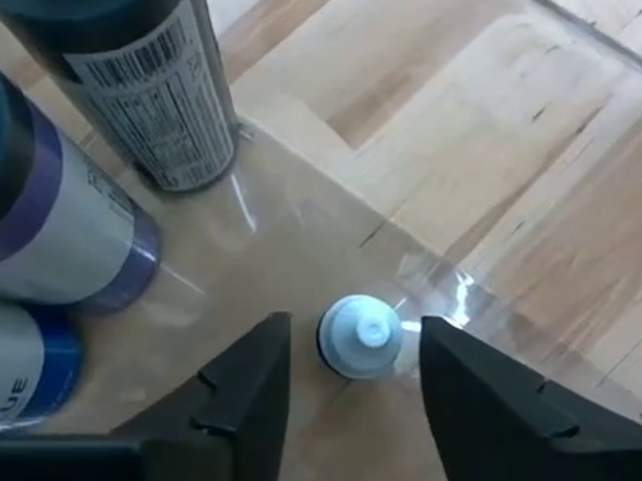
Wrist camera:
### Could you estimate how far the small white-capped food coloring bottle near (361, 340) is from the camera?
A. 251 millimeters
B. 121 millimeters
B.

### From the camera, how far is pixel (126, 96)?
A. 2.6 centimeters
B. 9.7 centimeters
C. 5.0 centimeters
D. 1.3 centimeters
B.

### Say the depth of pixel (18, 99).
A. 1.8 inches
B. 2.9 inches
B.

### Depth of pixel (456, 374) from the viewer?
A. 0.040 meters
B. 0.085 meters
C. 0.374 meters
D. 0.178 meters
B.

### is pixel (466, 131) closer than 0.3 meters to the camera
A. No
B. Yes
B.

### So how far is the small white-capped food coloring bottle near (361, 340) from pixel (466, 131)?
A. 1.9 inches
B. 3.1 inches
B.

